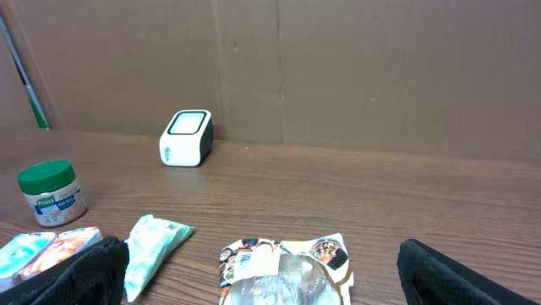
With respect to the fingers, the teal packet near column 156, row 234 is located on the left.
Moving straight along its axis, the tool tip reaches the level of the teal packet near column 156, row 234 after 20.0 cm.
